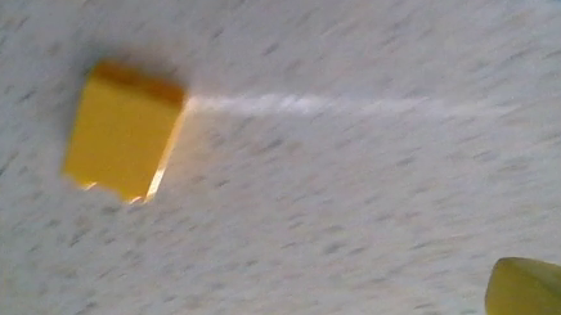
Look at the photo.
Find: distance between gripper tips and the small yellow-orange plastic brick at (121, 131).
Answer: 0.078 meters
